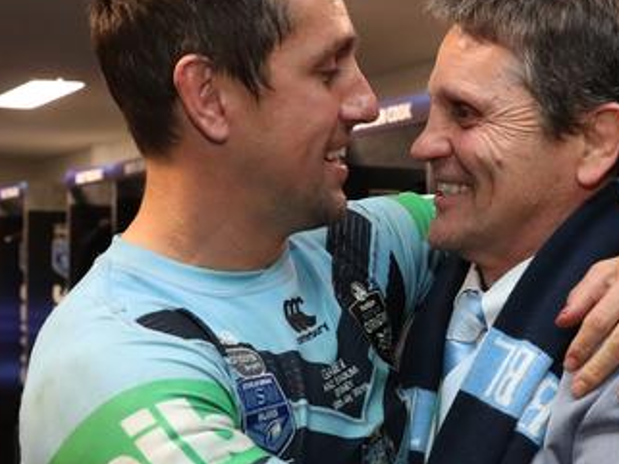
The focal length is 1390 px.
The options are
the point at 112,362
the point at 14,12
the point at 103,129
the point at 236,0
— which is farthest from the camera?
the point at 103,129

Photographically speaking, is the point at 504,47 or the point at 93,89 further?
the point at 93,89

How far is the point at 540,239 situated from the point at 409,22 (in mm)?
6246

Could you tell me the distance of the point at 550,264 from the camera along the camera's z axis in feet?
4.78

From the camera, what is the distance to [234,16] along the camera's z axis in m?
1.45

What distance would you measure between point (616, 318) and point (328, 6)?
47 centimetres

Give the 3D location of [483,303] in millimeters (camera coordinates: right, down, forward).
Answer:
(197, 81, 1564)

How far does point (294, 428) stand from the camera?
1.40 metres

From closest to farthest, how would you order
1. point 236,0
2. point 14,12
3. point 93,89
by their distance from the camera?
point 236,0, point 14,12, point 93,89

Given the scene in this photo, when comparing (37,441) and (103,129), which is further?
(103,129)

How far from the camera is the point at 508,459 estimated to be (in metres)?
1.35

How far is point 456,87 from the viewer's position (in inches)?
62.2

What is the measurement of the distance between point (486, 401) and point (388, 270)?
39 cm

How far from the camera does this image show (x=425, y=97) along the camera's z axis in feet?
15.3

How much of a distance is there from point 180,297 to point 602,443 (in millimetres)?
445

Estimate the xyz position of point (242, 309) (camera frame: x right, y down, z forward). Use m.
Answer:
(-0.07, 0.08, 1.46)

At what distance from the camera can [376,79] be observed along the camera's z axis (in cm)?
997

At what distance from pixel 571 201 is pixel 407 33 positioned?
6657 millimetres

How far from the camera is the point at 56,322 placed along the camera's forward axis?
135cm

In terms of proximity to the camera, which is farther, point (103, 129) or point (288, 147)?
point (103, 129)

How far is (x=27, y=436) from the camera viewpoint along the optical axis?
1.29 meters

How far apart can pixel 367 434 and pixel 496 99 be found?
1.31ft

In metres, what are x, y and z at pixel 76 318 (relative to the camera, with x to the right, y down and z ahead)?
(-0.22, 0.08, 1.32)
